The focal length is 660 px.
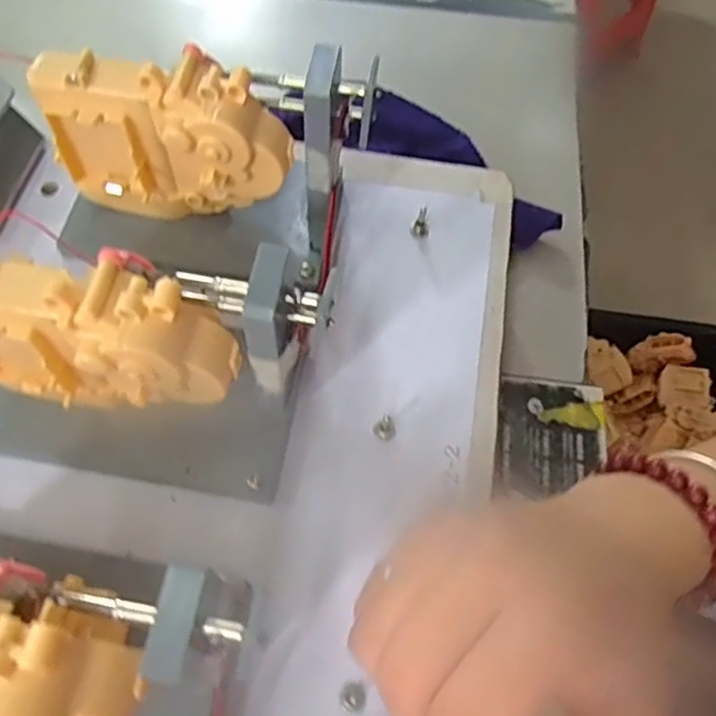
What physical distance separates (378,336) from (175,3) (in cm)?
36.4

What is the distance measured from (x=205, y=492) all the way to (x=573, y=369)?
21.5 cm

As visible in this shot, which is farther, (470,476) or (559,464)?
(559,464)

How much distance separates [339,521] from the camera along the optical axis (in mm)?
247

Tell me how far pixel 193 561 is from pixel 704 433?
2.896 ft

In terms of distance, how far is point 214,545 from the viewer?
242 millimetres

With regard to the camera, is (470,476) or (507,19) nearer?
(470,476)

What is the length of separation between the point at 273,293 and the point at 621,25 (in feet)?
5.23

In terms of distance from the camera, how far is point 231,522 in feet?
0.81

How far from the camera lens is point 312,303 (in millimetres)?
210

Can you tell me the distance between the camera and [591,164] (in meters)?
1.62

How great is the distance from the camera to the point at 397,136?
38.1cm

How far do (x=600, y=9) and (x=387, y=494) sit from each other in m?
1.57

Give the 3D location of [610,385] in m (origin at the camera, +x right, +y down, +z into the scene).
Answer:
(0.393, 0.043, 1.042)

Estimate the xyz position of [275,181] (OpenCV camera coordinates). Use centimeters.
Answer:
(-3.3, -7.2, 26.6)

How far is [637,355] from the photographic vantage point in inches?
40.44

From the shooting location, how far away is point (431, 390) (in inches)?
10.83

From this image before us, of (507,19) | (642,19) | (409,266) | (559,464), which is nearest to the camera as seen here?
(409,266)

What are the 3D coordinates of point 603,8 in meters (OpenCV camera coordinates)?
(0.541, -0.773, 1.484)

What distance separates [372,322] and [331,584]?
11.2 centimetres

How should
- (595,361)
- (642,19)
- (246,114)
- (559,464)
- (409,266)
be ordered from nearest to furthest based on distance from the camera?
(246,114)
(409,266)
(559,464)
(595,361)
(642,19)

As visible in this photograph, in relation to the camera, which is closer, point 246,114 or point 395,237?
point 246,114

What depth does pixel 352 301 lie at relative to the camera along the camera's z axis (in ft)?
0.97
